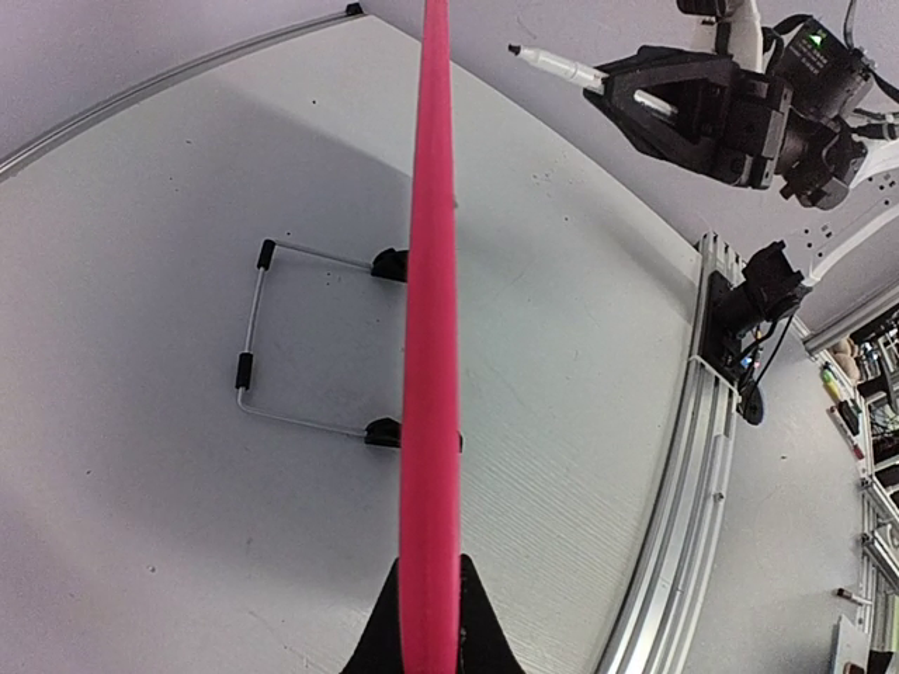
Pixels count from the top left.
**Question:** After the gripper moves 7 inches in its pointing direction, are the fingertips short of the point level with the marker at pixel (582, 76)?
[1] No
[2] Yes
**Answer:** [1] No

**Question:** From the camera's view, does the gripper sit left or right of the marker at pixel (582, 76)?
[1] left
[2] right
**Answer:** [1] left

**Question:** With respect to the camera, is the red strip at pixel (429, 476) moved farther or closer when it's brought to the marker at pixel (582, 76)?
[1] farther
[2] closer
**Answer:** [1] farther

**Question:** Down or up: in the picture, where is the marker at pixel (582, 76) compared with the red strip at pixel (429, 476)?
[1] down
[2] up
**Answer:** [2] up

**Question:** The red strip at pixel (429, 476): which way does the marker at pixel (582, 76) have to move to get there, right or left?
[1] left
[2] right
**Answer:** [1] left

